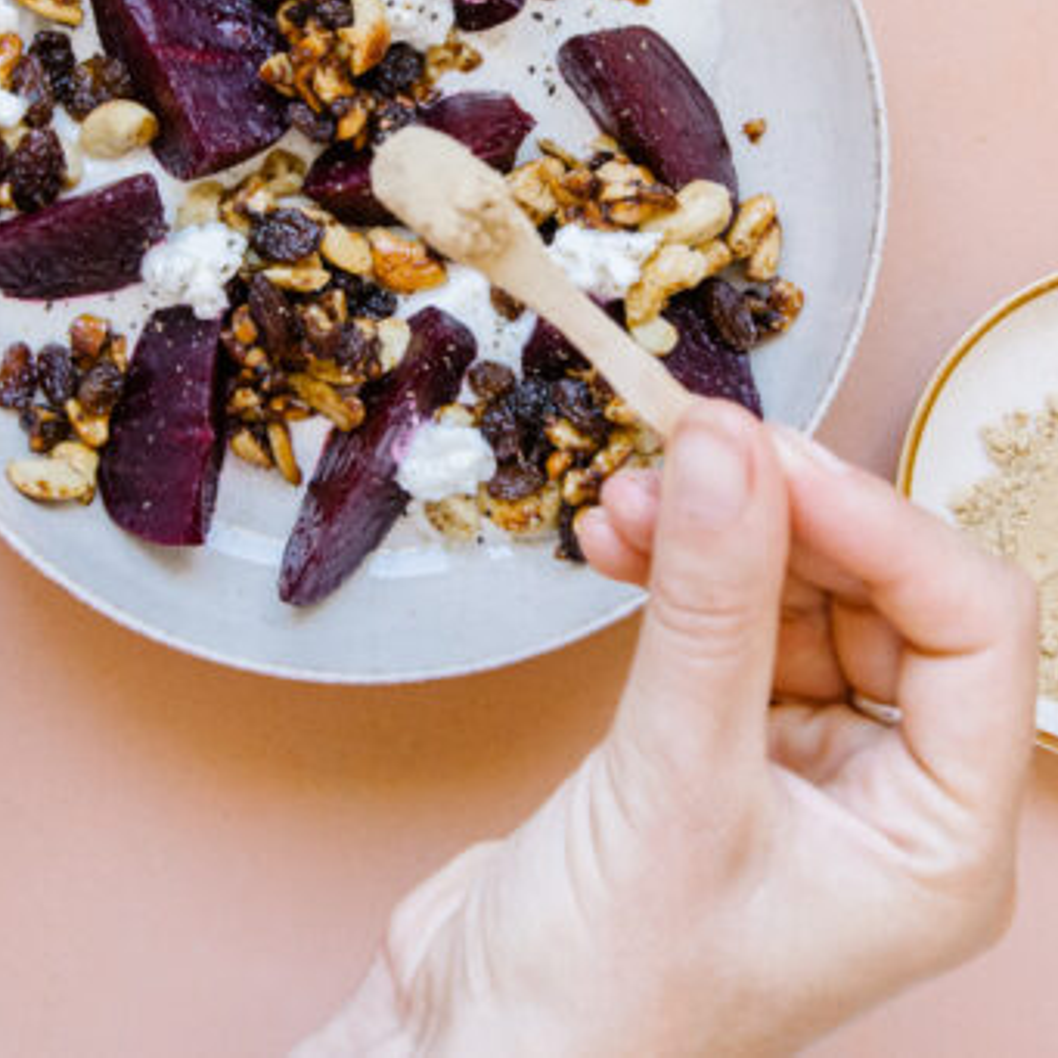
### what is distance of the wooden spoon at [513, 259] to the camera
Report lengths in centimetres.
47.7 centimetres or so.

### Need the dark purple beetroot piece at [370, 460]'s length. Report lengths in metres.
I make the dark purple beetroot piece at [370, 460] about 0.069 metres.

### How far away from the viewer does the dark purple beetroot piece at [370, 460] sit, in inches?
Somewhere near 20.9 inches.

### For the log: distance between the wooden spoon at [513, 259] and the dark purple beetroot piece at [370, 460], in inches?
About 2.9 inches, straight-line.

